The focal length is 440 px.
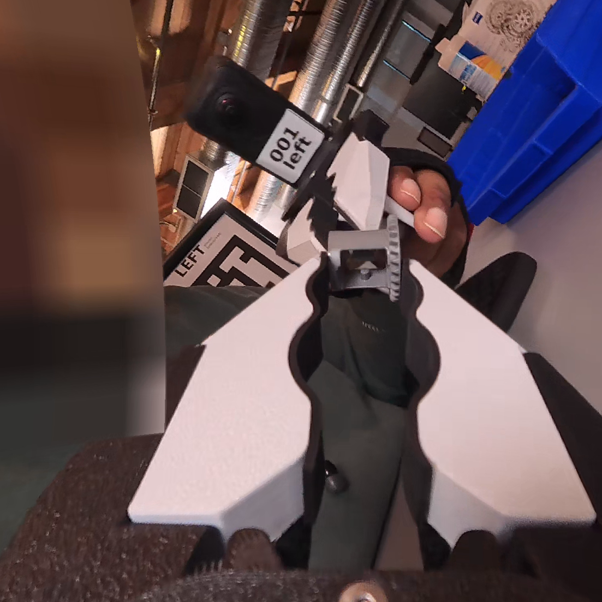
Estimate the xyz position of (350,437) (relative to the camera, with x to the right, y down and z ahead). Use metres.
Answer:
(0.042, 0.109, 0.347)

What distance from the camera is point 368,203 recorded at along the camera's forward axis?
0.538 feet

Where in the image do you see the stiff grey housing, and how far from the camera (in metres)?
[363, 259], 0.137 metres

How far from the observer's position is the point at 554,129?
1.176 ft

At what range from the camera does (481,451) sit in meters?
0.068

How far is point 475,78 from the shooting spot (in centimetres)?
105.2

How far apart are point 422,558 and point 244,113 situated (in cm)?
26.8

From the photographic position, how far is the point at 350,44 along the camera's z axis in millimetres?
4944

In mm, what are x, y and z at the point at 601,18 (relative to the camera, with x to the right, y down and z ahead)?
(268, -253, 356)

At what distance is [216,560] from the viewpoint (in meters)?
0.066

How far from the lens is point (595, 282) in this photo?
0.728 feet

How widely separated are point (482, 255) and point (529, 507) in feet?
1.668

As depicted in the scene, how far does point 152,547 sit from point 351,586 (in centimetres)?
2.8

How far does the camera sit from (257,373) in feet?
0.294

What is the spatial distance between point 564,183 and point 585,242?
16.0cm
